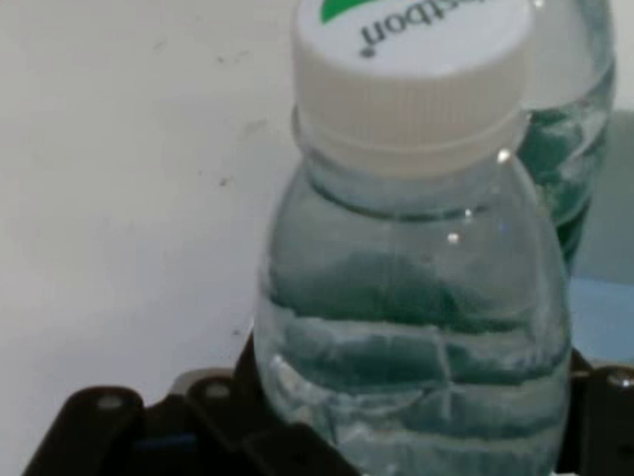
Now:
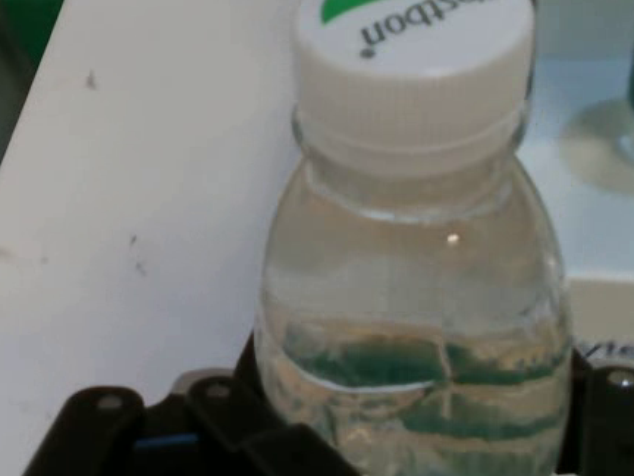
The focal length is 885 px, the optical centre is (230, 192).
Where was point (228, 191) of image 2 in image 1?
hidden
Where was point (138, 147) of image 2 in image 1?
out of view
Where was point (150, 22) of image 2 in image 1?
[41, 137]
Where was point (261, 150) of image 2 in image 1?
[157, 352]
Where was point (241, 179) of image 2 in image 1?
hidden
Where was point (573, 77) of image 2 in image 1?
[605, 305]
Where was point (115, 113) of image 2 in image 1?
out of view
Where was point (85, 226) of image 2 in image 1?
out of view
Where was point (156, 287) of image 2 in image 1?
out of view
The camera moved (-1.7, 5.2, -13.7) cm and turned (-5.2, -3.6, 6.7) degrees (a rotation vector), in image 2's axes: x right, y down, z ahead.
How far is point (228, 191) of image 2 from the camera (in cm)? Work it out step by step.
Same point in image 1: hidden, so can't triangulate
Estimated depth ≈ 44.7 cm
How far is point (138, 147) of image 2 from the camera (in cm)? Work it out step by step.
Same point in image 1: out of view, so can't triangulate
Estimated depth ≈ 48.3 cm
